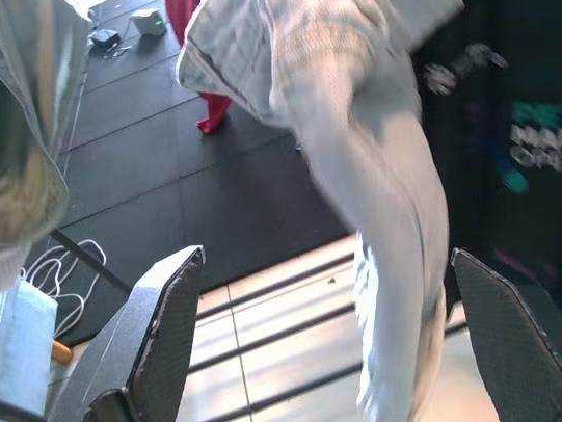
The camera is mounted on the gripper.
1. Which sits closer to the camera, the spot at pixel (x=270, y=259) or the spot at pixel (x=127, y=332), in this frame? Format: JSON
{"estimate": "spot at pixel (x=127, y=332)"}
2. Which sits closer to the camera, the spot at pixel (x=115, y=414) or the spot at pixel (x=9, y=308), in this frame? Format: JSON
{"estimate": "spot at pixel (x=115, y=414)"}
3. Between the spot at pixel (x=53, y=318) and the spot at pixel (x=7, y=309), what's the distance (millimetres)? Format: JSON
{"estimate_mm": 121}
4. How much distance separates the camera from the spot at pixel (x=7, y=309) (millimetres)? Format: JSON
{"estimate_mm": 983}
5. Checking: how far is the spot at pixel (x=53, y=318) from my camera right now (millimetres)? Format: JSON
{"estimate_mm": 1083}
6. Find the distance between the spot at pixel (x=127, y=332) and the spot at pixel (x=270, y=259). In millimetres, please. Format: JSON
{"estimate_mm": 939}
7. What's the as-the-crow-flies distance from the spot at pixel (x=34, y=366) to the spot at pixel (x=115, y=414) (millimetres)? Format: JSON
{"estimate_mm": 1104}
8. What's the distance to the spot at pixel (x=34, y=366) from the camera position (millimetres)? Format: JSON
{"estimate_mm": 978}
